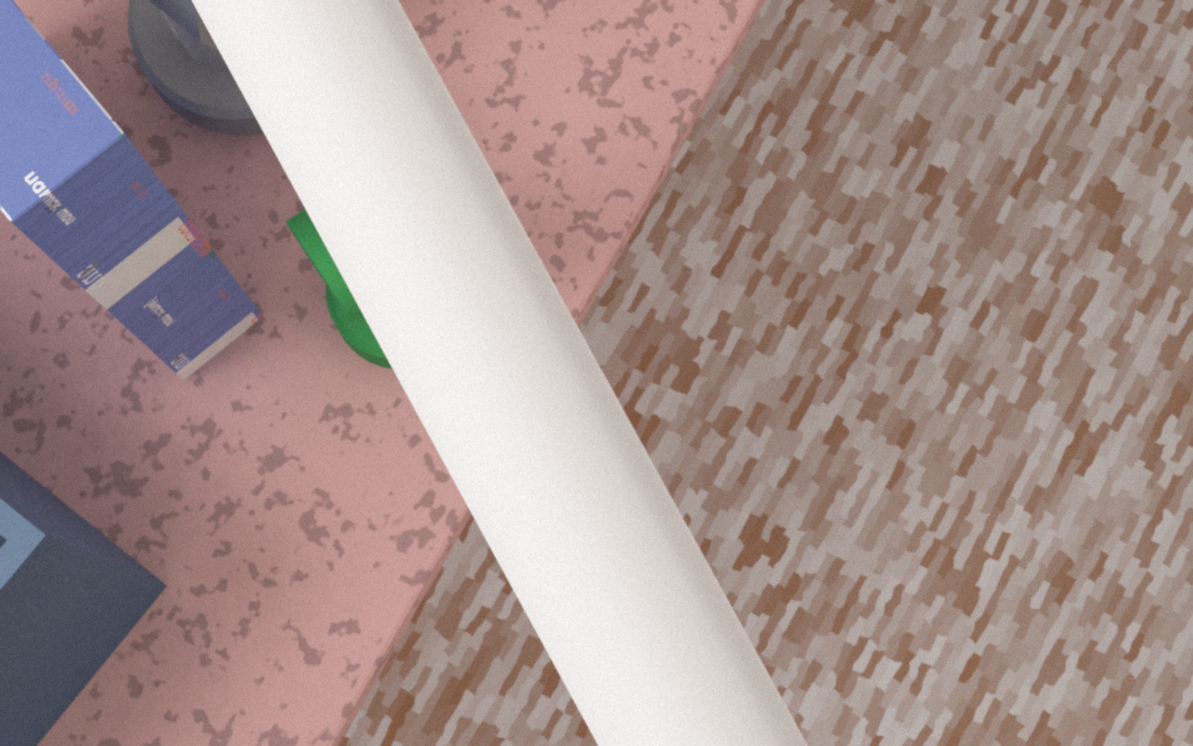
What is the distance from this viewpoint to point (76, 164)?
0.723 m

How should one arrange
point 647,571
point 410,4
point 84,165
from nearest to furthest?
1. point 647,571
2. point 84,165
3. point 410,4

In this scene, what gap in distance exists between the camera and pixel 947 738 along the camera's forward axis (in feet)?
5.371

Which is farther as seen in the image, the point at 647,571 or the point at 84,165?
the point at 84,165

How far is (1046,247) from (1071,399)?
0.137 metres

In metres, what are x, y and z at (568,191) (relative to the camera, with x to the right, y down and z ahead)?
(-0.015, -0.096, 1.032)

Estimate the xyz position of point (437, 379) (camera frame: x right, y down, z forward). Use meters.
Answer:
(-0.036, 0.001, 0.440)

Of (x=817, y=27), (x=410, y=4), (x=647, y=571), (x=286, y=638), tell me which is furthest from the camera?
(x=817, y=27)

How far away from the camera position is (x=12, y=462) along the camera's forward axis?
3.282ft

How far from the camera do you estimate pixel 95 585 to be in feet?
2.892

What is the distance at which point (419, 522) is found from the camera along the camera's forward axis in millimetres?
998

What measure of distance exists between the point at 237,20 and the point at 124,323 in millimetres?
464

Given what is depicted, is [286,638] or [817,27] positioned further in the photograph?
[817,27]

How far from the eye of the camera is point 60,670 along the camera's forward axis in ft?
3.027

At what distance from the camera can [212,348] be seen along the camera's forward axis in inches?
39.50

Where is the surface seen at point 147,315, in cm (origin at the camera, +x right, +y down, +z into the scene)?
(-20.6, -2.6, 89.8)

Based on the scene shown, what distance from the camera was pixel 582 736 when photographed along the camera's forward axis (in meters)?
1.639

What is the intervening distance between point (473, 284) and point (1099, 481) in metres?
1.329

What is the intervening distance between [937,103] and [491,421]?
1374 mm

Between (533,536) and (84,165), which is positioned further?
(84,165)

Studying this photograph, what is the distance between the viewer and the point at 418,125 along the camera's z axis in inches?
17.37

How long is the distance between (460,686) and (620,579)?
1.238 m

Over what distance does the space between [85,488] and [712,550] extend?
0.764 m
